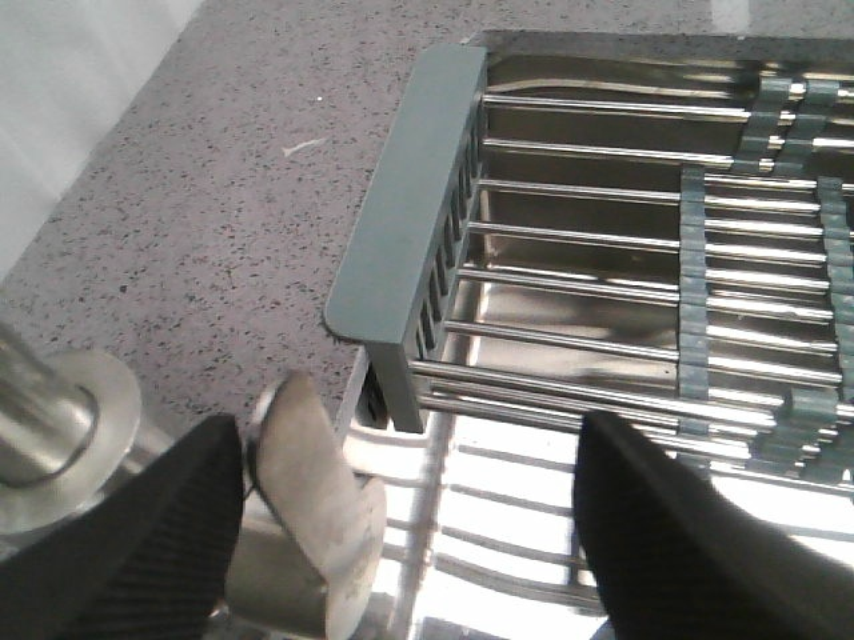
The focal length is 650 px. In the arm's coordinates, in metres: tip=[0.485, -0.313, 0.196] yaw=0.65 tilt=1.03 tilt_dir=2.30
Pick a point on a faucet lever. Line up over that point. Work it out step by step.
Faucet lever: pixel (314, 512)
Spot straight below the gripper: (447, 588)
Error right in the picture ≈ -0.022 m
Error up in the picture ≈ -0.004 m
Picture right, in the arm's axes = (cos(yaw), sin(yaw)) = (cos(0.65), sin(0.65)) = (0.796, 0.605)
Picture up, in the arm's axes = (-sin(yaw), cos(yaw)) = (-0.605, 0.796)
Move = error right × picture right + error up × picture up = -0.022 × (0.796, 0.605) + (-0.004) × (-0.605, 0.796) = (-0.015, -0.016) m
Target = tip + move = (0.485, -0.313) + (-0.015, -0.016) = (0.470, -0.329) m
Length of the move = √((-0.015)² + (-0.016)²) = 0.022 m
Lined up before moving (within 0.02 m)? 0.022 ≥ 0.02, so no
